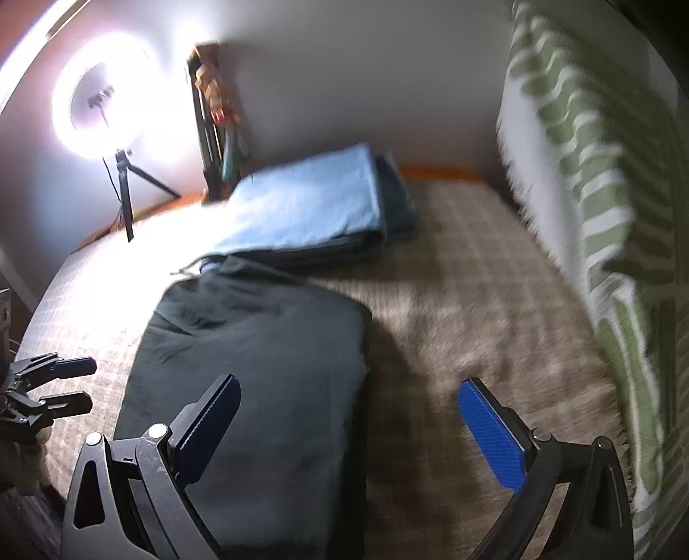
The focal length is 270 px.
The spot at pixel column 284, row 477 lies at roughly 115 mm from the camera.
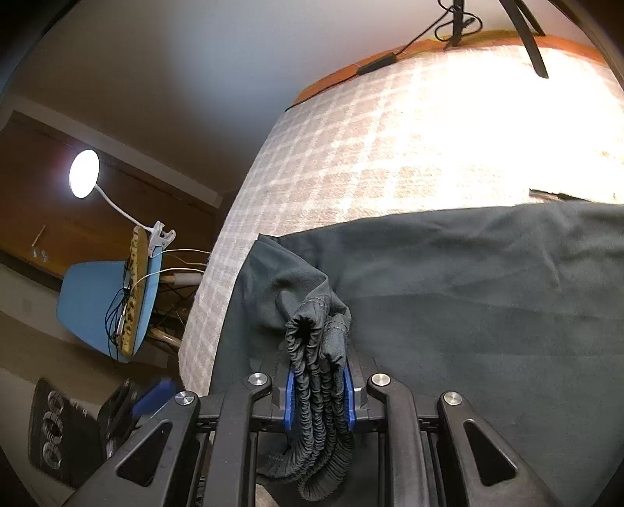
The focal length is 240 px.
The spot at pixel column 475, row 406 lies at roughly 82 mm from the camera.
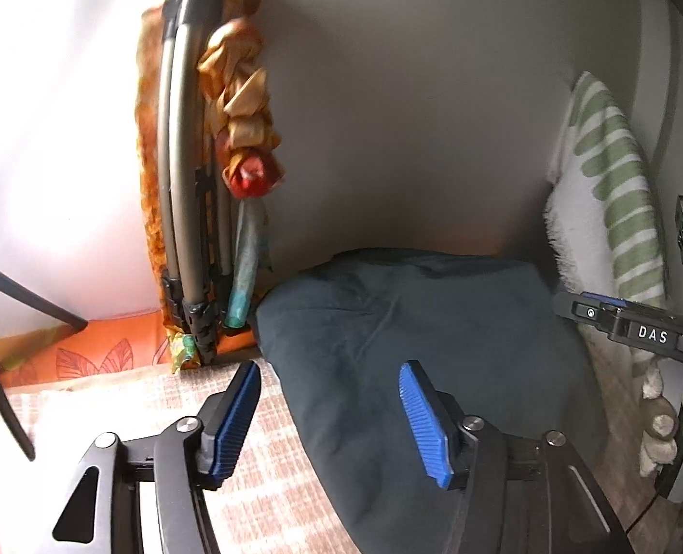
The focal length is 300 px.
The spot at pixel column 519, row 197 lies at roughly 433 mm from the camera.
